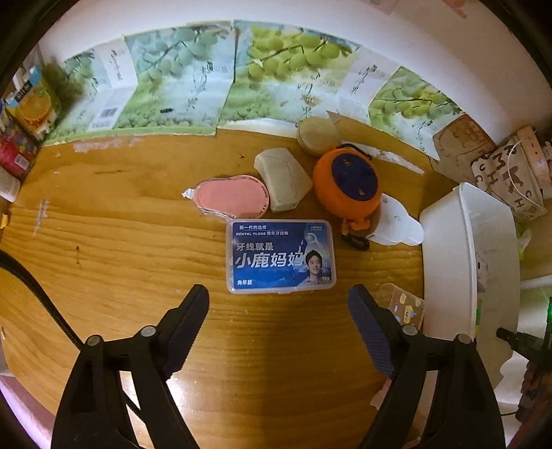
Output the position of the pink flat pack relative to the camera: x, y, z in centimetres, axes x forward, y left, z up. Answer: (18.9, 4.3, 3.1)
